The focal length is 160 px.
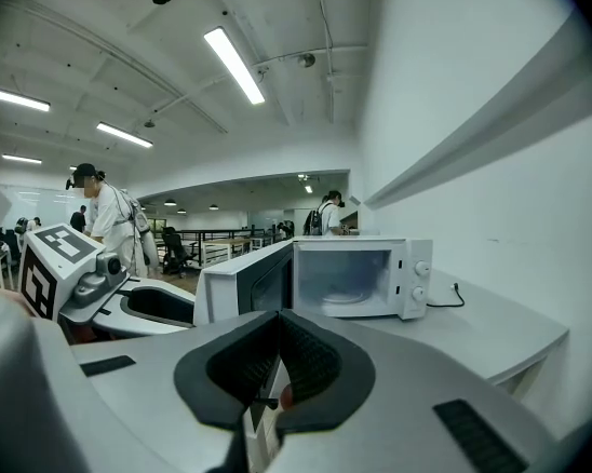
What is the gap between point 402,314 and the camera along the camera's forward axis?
0.429 metres

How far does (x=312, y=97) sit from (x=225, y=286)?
3180mm

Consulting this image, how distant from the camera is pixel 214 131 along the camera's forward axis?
127.67 inches

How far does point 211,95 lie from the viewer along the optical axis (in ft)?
6.689

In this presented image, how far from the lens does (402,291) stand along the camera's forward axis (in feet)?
1.460

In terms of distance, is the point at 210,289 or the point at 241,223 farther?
the point at 241,223

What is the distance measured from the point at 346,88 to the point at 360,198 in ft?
5.916

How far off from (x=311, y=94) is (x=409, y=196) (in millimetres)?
2242

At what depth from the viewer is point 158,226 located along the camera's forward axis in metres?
4.676

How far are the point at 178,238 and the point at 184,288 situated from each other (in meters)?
1.054

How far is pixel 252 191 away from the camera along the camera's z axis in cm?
468.6

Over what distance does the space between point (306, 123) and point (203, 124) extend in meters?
2.342

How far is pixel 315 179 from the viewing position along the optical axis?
4821 mm

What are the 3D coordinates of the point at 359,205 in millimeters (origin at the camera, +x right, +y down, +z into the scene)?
(1167, -557, 2896)

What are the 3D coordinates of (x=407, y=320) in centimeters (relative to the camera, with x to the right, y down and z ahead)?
(35.1, 26.2, 43.4)

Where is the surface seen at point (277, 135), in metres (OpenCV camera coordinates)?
(-0.362, -2.077, 2.995)

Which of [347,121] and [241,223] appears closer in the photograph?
[347,121]

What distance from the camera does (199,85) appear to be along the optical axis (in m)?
1.773

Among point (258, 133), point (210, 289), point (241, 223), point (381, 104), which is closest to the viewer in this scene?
point (210, 289)

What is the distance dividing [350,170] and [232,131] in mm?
2750

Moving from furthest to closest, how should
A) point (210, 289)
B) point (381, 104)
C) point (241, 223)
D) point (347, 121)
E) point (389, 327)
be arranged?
1. point (241, 223)
2. point (347, 121)
3. point (381, 104)
4. point (389, 327)
5. point (210, 289)

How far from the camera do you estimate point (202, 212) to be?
184.70 inches

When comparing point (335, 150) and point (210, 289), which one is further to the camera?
point (335, 150)
